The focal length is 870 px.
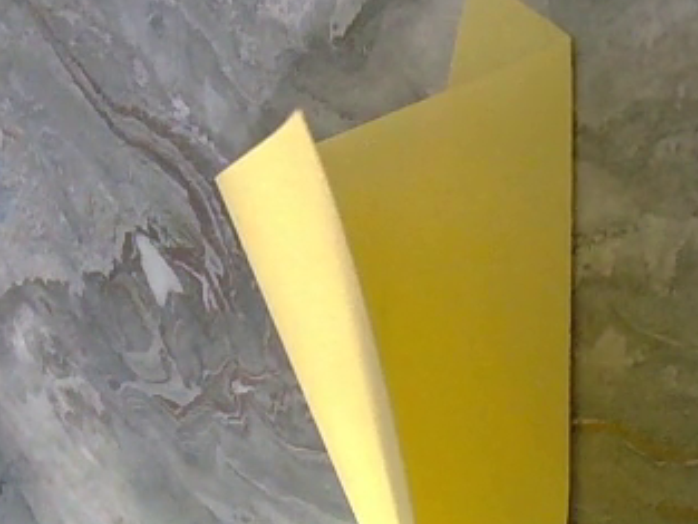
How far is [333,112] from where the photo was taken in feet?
0.41

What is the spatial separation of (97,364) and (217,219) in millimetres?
151

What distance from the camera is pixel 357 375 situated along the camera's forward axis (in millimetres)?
145

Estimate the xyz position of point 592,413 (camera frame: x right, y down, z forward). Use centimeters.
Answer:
(3.0, 1.8, 10.3)

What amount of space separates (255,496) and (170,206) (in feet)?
0.26

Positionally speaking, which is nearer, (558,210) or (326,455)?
(558,210)

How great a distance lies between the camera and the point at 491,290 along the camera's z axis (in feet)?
0.35

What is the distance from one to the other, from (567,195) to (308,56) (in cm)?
4.9

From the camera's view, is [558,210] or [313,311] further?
[313,311]

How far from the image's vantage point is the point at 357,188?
0.402 feet

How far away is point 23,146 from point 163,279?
8.7 cm

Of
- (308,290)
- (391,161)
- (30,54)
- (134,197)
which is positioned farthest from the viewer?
(30,54)

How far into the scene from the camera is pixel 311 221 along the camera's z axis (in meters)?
0.14

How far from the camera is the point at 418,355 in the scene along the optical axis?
12.0cm

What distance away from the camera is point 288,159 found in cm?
13.8

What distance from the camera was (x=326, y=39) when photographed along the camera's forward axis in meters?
0.12

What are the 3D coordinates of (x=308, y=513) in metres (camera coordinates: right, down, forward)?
(-0.009, 0.057, 0.195)

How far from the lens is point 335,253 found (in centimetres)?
13.5

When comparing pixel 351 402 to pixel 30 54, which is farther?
pixel 30 54

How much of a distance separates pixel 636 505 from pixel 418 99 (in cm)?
5.7

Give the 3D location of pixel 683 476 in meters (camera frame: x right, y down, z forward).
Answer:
(0.038, 0.024, 0.093)

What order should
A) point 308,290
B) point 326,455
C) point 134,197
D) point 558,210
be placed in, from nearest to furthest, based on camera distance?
point 558,210 → point 308,290 → point 326,455 → point 134,197

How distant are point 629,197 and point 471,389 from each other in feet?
0.12
